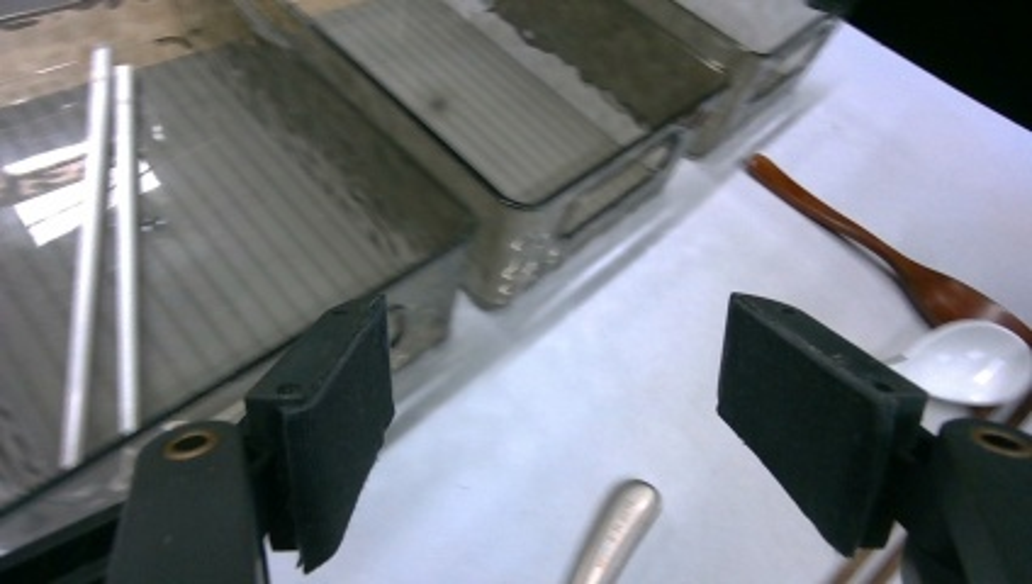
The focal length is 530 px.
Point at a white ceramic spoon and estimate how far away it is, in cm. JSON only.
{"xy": [965, 361], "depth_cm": 27.1}
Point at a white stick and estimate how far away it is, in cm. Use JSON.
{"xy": [98, 125], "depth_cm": 25.7}
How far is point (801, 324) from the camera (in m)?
0.085
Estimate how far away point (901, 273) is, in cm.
30.4
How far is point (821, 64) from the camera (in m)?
0.431
